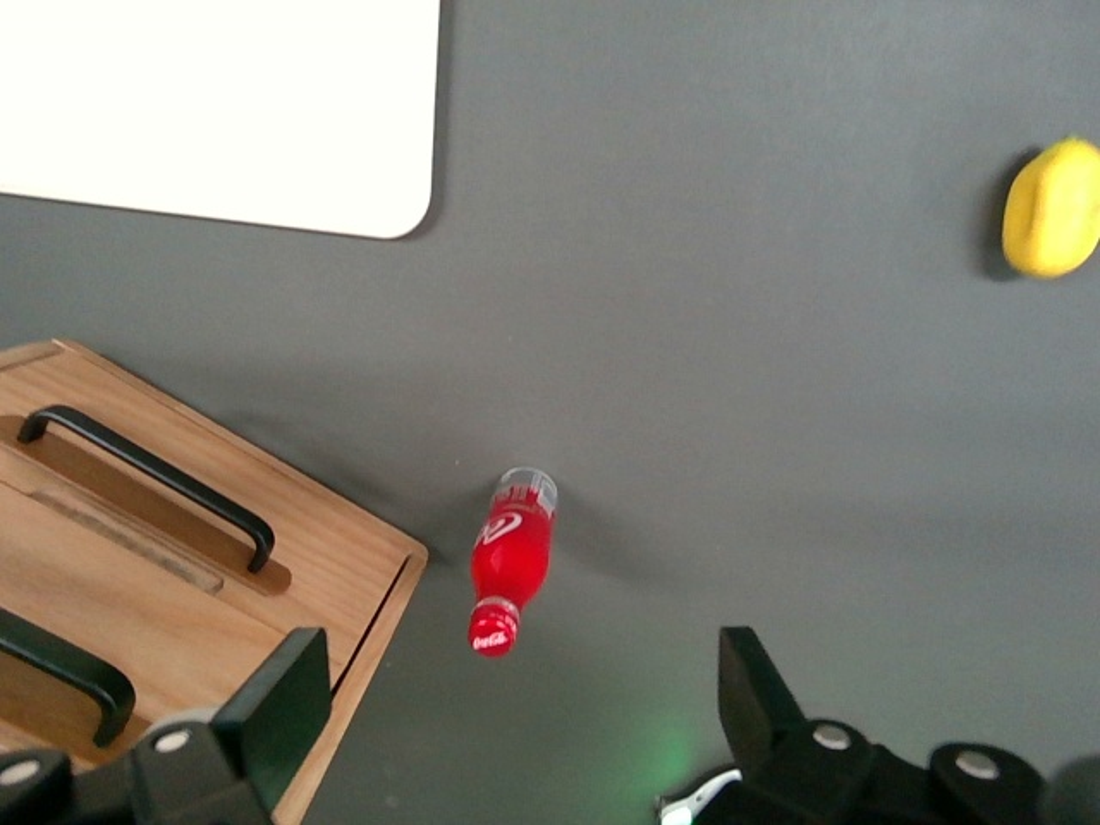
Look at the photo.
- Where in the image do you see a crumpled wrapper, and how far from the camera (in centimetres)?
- Not in the image.
